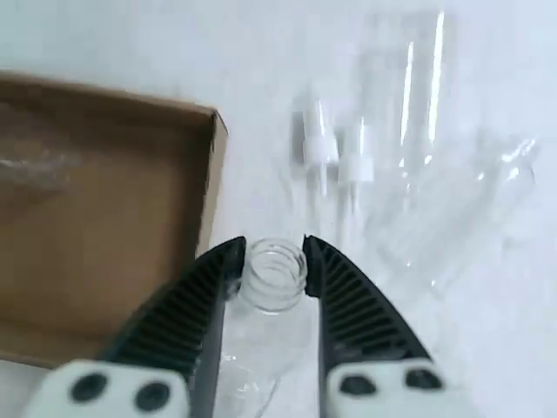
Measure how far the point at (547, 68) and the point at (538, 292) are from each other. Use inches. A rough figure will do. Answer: 6
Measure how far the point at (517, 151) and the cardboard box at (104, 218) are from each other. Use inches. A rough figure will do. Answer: 11
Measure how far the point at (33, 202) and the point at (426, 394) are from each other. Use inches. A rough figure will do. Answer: 10
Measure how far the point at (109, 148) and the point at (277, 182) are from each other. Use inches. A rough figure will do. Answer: 4
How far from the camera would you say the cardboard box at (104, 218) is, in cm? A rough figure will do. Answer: 26
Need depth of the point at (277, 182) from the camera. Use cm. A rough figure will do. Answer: 26
